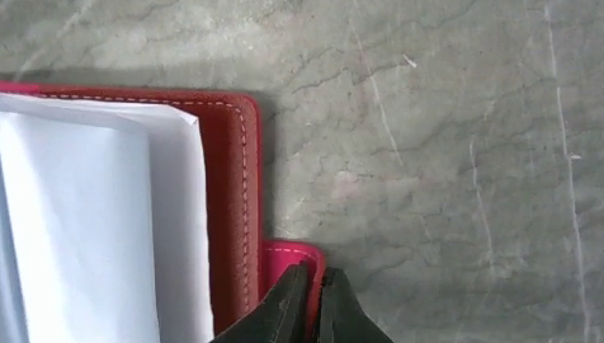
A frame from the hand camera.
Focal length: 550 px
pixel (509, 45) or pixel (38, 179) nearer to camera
pixel (509, 45)
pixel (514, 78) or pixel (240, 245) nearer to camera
pixel (514, 78)
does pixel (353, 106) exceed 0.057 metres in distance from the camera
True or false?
true
